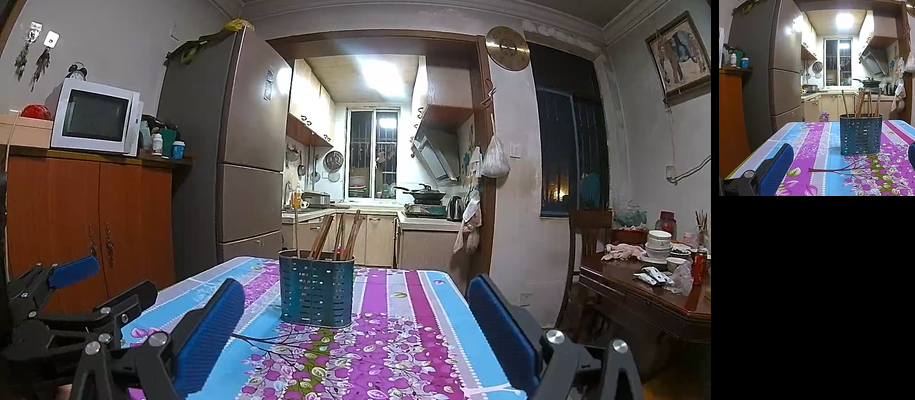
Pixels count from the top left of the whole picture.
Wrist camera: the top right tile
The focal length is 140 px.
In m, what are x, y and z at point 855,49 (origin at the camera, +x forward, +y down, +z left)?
(3.670, -1.322, -0.998)

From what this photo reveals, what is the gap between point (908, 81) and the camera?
1.469 m

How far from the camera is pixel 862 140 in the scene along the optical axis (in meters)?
0.452

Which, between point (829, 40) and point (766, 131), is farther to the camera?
point (829, 40)

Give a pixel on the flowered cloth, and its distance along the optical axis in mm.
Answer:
(827, 188), 309 mm

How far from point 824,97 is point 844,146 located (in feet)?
9.707

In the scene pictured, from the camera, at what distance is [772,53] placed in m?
1.021

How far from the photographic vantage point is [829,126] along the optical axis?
2.699 feet

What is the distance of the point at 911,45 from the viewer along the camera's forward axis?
4.578 ft

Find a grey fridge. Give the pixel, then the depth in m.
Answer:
(780,60), 1.120 m

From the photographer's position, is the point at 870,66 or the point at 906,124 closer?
the point at 906,124

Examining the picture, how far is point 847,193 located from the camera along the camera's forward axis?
27.8 centimetres

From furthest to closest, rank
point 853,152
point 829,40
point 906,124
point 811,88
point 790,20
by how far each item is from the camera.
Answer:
point 829,40 → point 811,88 → point 790,20 → point 906,124 → point 853,152

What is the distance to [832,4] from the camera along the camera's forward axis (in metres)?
1.628

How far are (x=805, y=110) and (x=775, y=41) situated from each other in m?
1.187

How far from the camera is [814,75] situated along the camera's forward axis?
3.818 m

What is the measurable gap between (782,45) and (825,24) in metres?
2.221

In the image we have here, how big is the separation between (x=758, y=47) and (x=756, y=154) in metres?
0.865

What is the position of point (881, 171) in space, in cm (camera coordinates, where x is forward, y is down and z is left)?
(34.4, 21.5, -17.7)

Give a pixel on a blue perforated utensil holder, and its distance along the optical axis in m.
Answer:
(861, 134), 0.450 m
